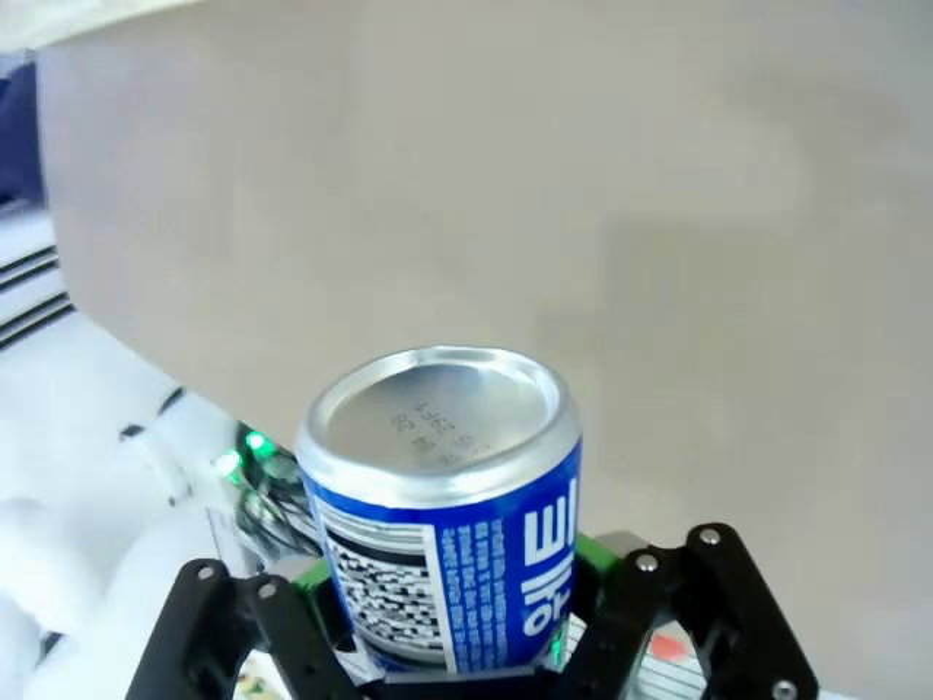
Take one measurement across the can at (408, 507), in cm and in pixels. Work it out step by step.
True span ≈ 5.0 cm
Edge pixels: (311, 503), (576, 515)
Span in pixels = √((576 − 311)² + (515 − 503)²) = 265 px
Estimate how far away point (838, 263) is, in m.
0.188
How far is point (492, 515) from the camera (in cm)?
8.4
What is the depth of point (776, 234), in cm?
19.8
